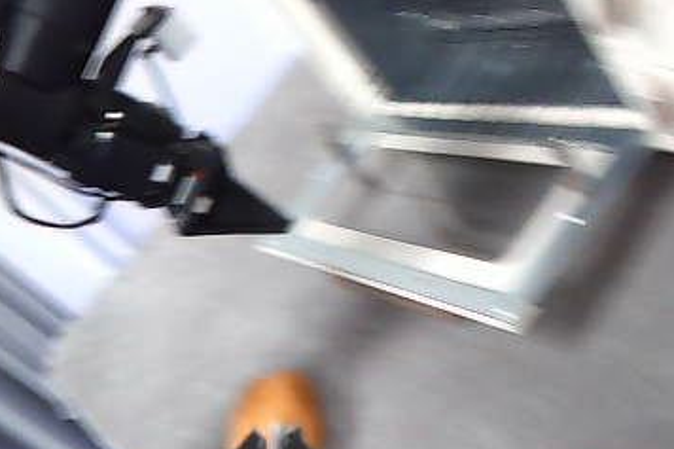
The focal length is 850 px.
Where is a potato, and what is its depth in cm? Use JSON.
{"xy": [279, 408], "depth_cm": 58.1}
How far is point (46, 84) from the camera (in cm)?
47.7
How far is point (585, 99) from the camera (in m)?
0.566
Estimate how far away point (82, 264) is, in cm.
169.6
